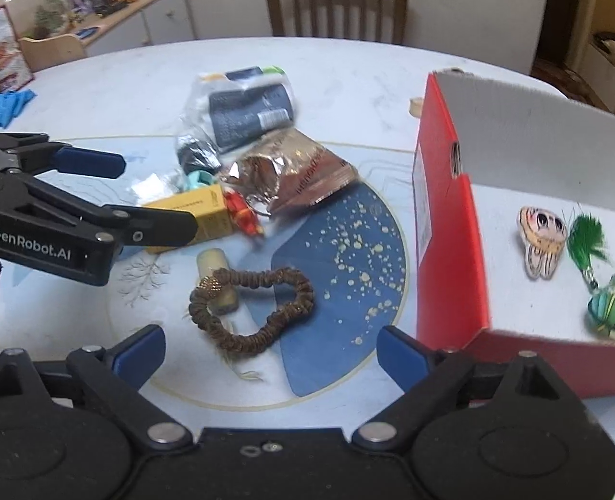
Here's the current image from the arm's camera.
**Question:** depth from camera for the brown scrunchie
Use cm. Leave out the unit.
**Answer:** 24.6

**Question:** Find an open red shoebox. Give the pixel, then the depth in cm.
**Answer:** (444,226), 19.1 centimetres

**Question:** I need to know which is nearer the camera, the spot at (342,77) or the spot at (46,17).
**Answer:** spot at (342,77)

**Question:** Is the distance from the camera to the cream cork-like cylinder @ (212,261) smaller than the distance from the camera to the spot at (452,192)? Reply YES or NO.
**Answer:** NO

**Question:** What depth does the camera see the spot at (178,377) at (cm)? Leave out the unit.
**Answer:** 21.6

